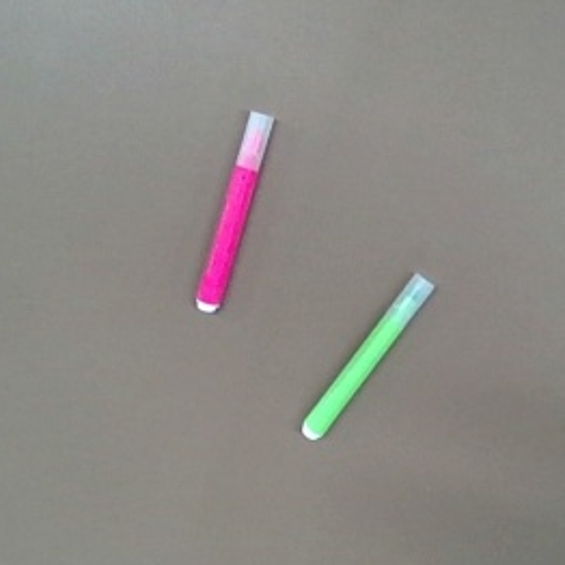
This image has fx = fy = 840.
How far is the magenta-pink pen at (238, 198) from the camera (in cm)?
54.5
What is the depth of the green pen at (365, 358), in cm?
56.0
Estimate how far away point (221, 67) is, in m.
0.528
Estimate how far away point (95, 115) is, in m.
0.537
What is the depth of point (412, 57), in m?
0.523
